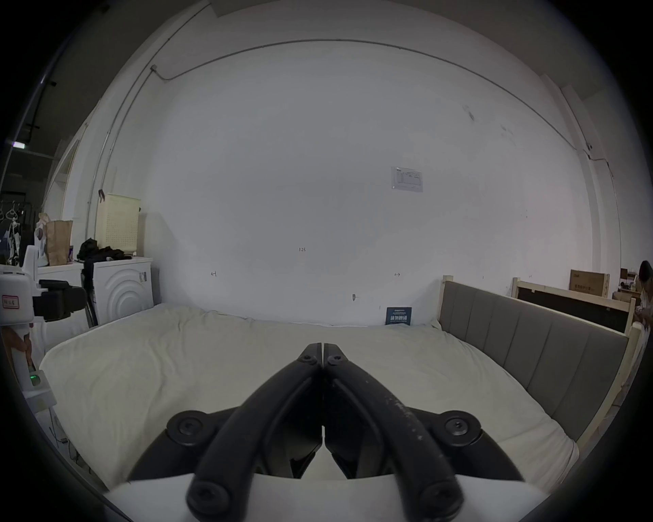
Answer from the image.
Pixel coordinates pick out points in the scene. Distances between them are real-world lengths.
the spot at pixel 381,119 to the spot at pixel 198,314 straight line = 1853 mm
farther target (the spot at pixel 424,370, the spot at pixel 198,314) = The spot at pixel 198,314
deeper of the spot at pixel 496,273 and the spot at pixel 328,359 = The spot at pixel 496,273
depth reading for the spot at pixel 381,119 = 1131 mm
